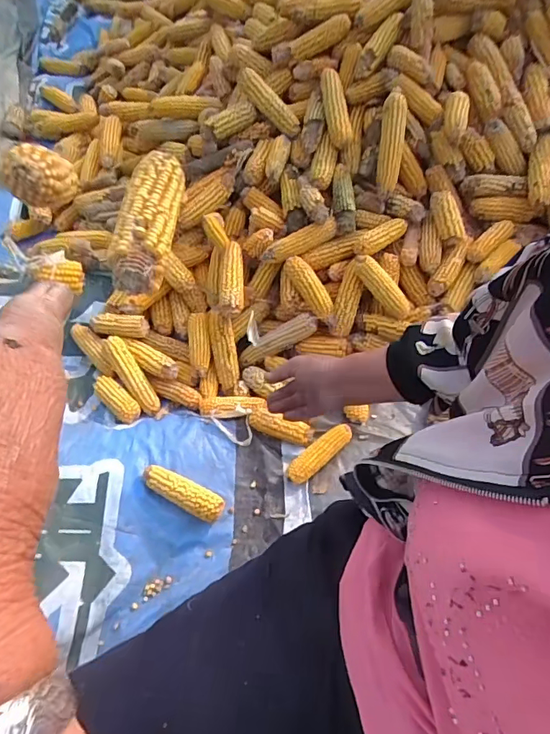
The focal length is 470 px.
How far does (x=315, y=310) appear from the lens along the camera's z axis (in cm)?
102.5

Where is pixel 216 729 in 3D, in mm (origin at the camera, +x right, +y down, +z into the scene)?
(-54, 336, 434)

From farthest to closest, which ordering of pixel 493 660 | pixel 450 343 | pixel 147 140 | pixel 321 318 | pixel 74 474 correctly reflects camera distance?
1. pixel 147 140
2. pixel 321 318
3. pixel 74 474
4. pixel 450 343
5. pixel 493 660

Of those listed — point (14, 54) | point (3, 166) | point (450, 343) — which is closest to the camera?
point (3, 166)

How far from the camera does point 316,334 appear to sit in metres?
1.04

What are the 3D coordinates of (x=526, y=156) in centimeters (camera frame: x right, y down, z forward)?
(57.1, -47.9, 106.6)

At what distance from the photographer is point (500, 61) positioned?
1.12m

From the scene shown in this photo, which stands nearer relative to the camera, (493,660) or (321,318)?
(493,660)

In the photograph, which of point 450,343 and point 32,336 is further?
point 450,343

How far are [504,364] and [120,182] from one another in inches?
45.07

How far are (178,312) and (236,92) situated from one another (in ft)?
1.80

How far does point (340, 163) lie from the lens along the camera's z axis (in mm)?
1092

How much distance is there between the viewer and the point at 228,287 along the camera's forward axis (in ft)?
3.23

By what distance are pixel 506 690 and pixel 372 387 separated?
14.85 inches

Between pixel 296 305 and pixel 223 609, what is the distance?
0.69m

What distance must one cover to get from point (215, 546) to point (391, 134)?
3.213 feet

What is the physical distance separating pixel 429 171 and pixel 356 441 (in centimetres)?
65.1

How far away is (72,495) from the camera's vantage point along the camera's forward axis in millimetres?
850

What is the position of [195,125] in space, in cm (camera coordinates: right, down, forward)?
(-19.4, -58.7, 114.1)

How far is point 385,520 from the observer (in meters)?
0.42

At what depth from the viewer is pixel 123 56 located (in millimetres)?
1395

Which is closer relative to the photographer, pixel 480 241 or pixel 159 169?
pixel 159 169

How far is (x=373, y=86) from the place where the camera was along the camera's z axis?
1101mm
